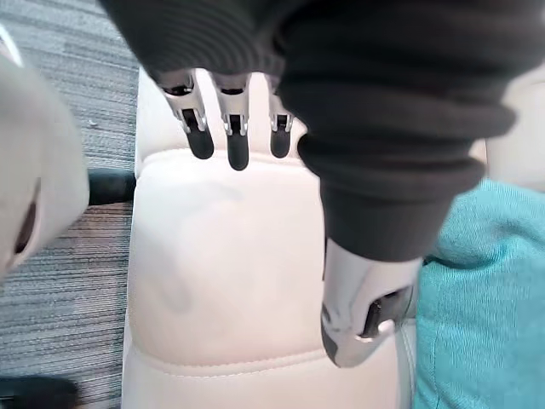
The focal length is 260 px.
Input: Give the depth of the point at (32, 349) relative to the camera. Report lengths in cm. Roughly is fine.
Output: About 43 centimetres
Input: Give the depth of the point at (300, 377) relative to the camera. Report lengths in cm. Roughly is fine.
Output: About 20 centimetres
Input: Give the depth of the point at (358, 265) relative to the camera. Report lengths in cm. Roughly is fine.
Output: About 7 centimetres
